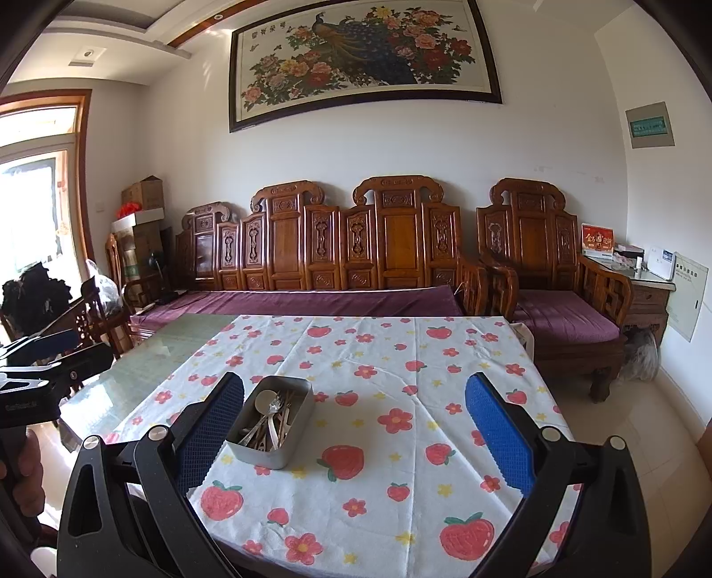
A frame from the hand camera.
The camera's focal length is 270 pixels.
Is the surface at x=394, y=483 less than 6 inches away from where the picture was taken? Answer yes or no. No
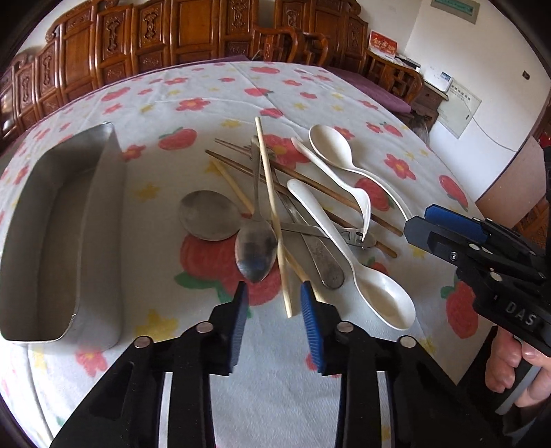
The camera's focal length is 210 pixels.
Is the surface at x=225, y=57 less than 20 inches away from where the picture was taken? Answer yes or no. No
